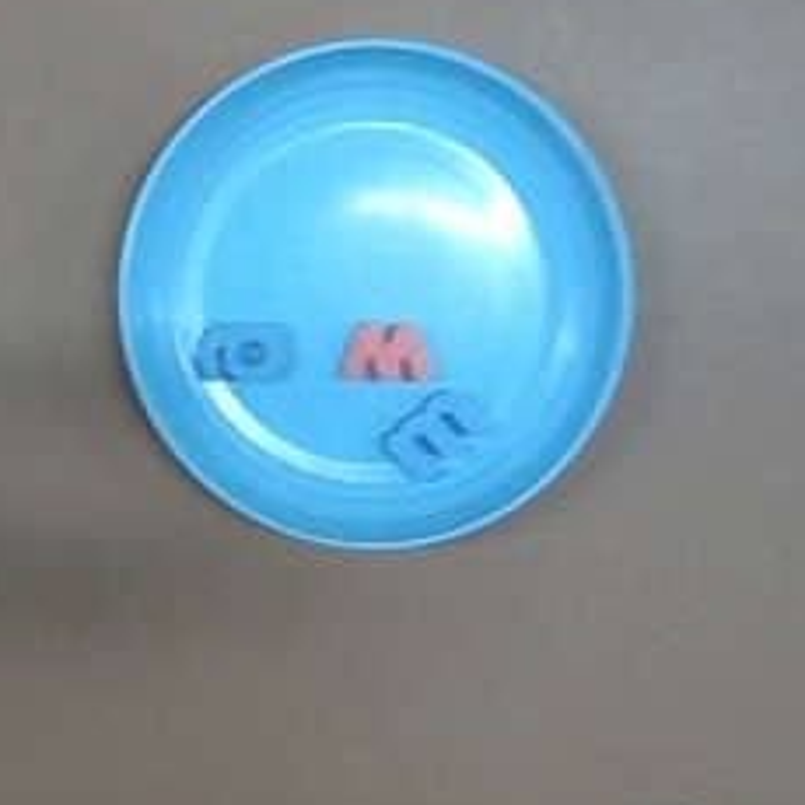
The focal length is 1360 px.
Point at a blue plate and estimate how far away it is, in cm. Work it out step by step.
Position in the image: (351, 166)
Endpoints: (121, 313), (631, 276)
Apparent size = √((631 − 121)² + (313 − 276)²) = 511 px
Physical size ≈ 19.9 cm
Distance from the camera = focal length × physical size ÷ apparent size = 1360 × 19.9 ÷ 511 = 53.0 cm
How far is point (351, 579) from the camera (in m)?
0.561
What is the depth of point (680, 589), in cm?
55.5
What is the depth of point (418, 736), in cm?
56.5
